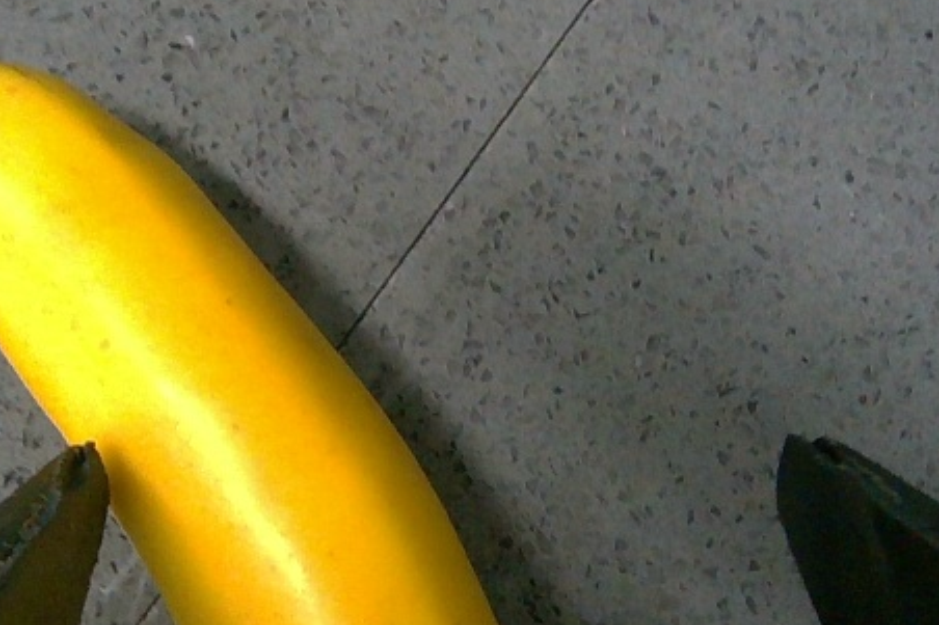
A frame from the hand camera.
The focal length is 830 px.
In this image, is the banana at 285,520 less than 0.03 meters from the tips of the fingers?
yes
